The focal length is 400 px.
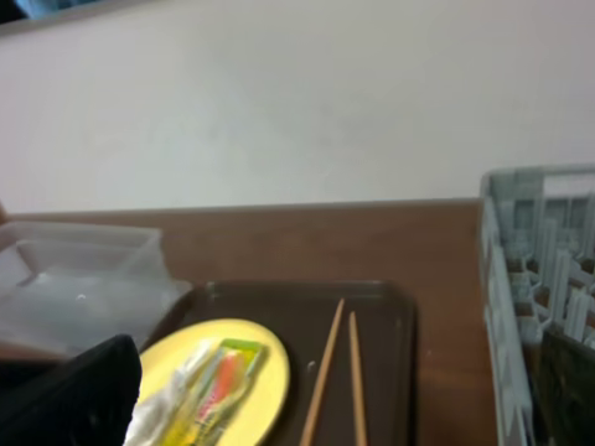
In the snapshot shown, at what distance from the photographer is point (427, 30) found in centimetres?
51.3

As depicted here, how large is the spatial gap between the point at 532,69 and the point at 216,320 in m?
0.505

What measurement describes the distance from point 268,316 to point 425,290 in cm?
18.8

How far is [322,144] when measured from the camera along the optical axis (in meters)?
0.644

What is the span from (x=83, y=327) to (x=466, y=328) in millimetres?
431

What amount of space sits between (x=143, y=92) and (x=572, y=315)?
69.1 centimetres

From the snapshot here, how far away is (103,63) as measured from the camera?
0.697m

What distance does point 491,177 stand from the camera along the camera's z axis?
1.503 feet

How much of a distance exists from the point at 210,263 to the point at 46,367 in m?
0.238

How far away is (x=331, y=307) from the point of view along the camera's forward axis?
0.469 metres

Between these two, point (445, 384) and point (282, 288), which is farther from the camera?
point (282, 288)

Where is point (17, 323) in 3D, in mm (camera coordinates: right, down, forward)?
(-367, 133, 559)

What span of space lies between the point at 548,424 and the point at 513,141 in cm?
55.4

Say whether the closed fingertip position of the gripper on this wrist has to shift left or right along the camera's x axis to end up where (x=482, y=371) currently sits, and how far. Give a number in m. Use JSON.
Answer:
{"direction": "right", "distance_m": 0.163}

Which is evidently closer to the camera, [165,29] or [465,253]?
[465,253]

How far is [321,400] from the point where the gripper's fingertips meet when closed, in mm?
302

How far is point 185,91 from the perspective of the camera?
675 mm

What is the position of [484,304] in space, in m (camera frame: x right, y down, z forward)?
(0.199, 0.086, 0.413)

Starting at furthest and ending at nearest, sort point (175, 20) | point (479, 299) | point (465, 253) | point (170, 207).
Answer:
point (170, 207), point (175, 20), point (465, 253), point (479, 299)

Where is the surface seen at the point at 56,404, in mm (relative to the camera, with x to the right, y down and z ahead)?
(-43, 33, 76)

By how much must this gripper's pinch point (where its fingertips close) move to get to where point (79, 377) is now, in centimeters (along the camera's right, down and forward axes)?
(-5.0, -0.4, -1.3)

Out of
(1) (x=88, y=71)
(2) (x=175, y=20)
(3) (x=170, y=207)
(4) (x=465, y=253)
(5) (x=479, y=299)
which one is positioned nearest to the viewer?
(5) (x=479, y=299)

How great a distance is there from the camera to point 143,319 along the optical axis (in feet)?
1.703

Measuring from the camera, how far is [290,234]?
2.099 ft

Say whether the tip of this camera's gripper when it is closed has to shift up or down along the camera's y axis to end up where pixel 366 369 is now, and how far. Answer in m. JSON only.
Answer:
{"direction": "down", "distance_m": 0.108}

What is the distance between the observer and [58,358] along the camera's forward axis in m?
0.506
